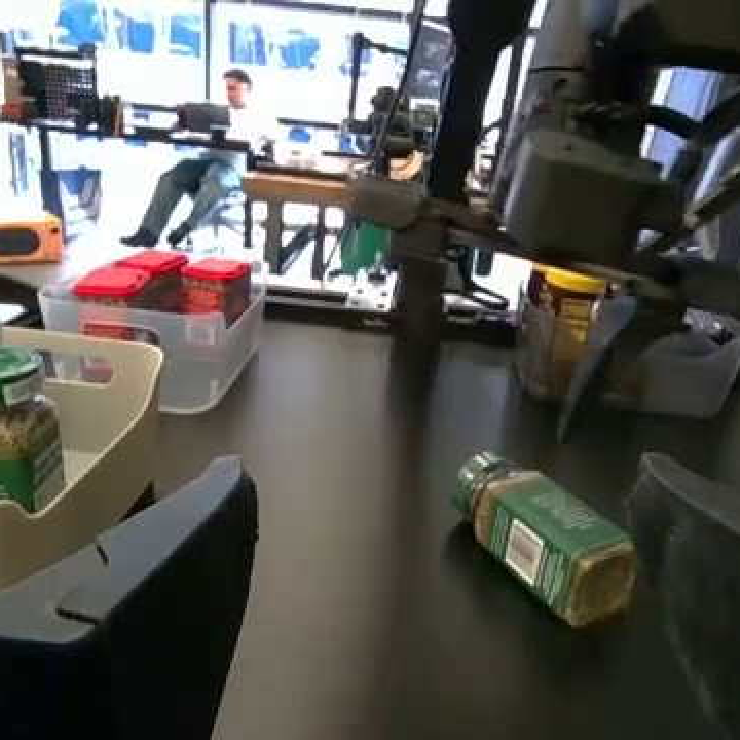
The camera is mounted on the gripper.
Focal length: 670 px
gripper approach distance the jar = 19.2 centimeters.
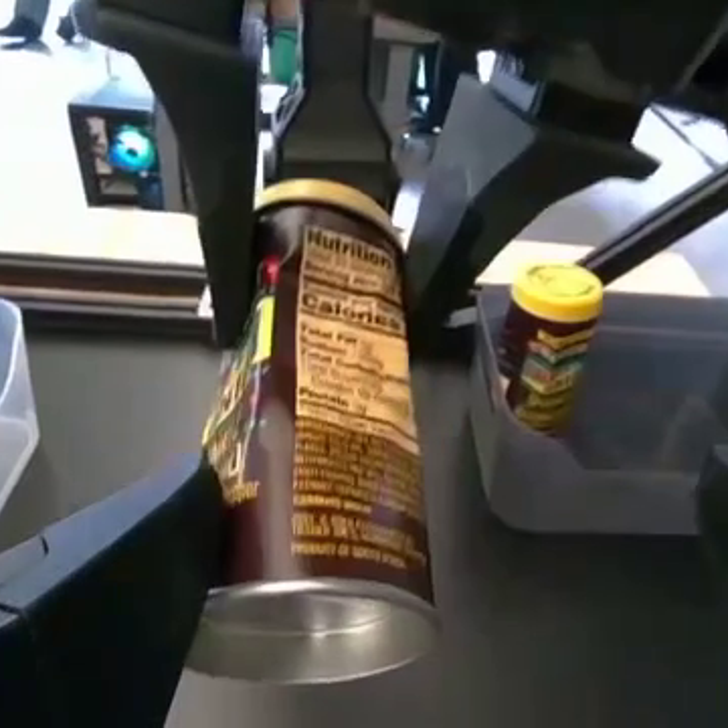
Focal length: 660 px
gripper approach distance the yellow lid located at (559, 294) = 25.2 centimeters.
